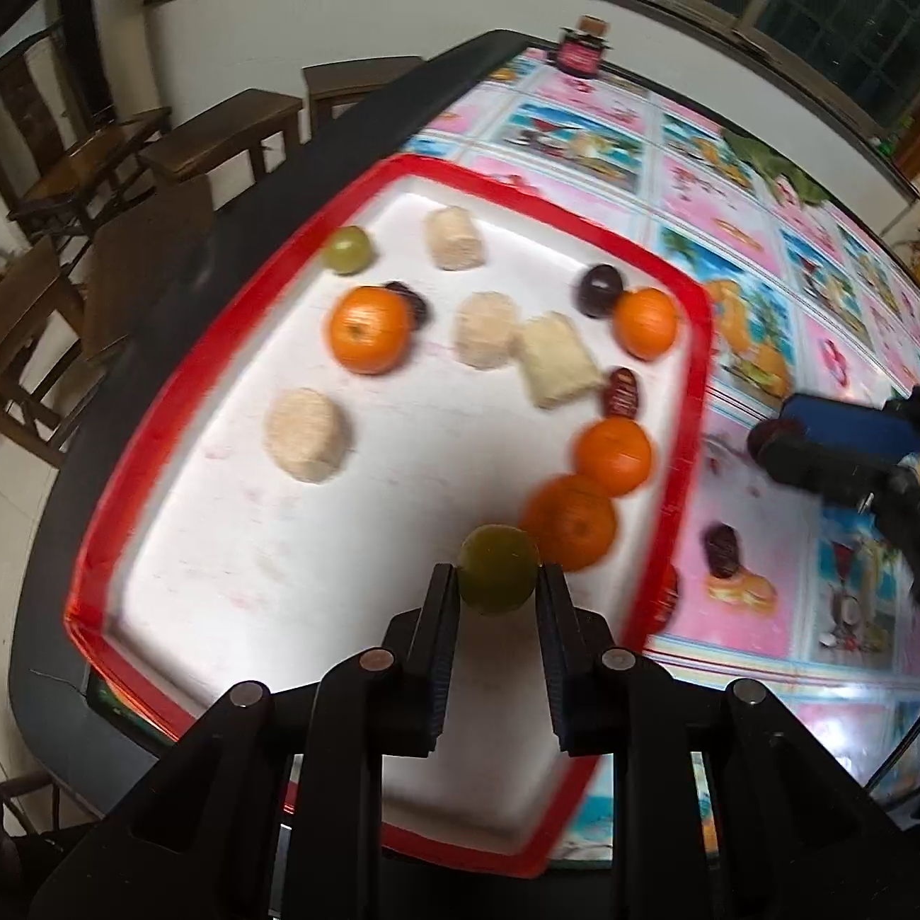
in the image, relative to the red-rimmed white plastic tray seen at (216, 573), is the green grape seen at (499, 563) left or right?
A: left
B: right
B
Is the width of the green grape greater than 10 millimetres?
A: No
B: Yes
B
